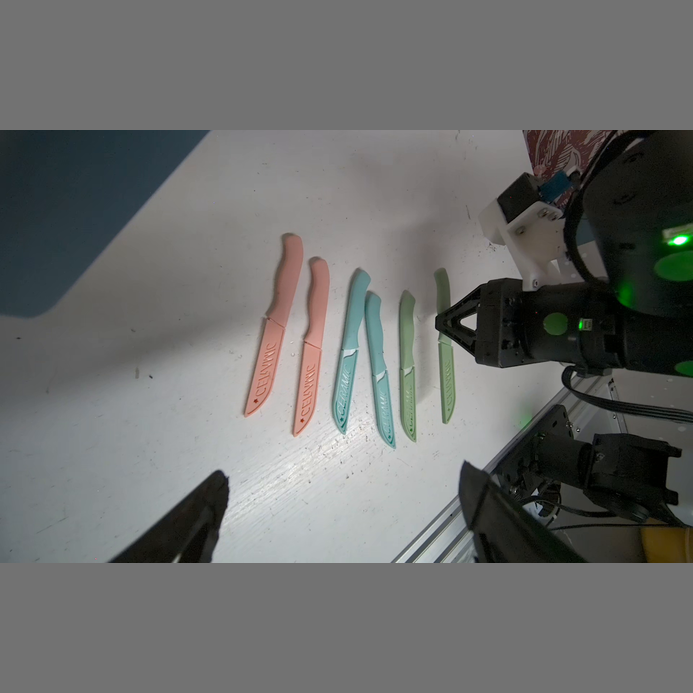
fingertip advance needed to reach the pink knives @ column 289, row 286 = 7 in.
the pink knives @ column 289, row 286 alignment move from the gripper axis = 2 in to the left, 1 in up.
